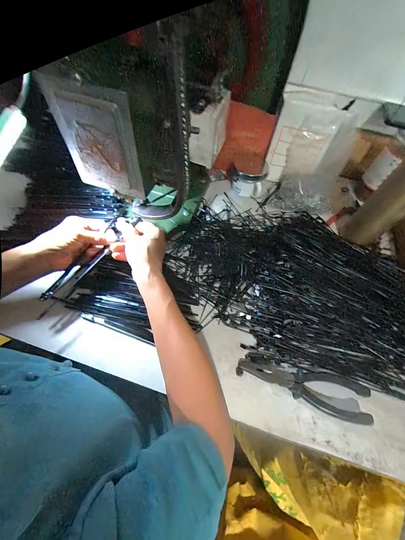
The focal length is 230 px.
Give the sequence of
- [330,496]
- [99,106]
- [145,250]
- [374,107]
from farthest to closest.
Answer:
[374,107] > [330,496] > [145,250] > [99,106]

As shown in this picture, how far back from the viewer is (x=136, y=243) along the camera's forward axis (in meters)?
0.336

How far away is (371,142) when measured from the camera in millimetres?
502

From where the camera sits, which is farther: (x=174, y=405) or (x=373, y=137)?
(x=373, y=137)

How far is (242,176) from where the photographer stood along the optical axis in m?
0.484

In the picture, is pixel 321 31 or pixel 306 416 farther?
pixel 321 31

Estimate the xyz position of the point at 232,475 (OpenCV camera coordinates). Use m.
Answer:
(0.089, 0.605, 0.672)

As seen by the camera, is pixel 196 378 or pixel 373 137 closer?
pixel 196 378

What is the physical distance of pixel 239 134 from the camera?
0.465 meters

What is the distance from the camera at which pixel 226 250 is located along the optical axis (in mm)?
435

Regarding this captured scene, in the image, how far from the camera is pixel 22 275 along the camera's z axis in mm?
320

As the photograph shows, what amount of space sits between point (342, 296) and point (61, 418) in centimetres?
42.0

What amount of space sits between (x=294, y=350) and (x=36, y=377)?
0.337 meters

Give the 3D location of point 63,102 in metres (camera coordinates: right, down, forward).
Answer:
(-0.130, -0.156, 0.213)

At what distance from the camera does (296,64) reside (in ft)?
1.335

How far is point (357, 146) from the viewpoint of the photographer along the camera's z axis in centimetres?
49.7

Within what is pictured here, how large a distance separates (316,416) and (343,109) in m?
0.516

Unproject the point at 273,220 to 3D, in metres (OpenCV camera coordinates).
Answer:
(0.151, -0.107, 0.487)

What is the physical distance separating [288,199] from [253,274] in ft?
0.673

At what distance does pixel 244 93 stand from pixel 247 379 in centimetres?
47.7

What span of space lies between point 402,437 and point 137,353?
1.255 ft

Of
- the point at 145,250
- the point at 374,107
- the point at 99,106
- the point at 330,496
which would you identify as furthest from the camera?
the point at 374,107

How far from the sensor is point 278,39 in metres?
0.304
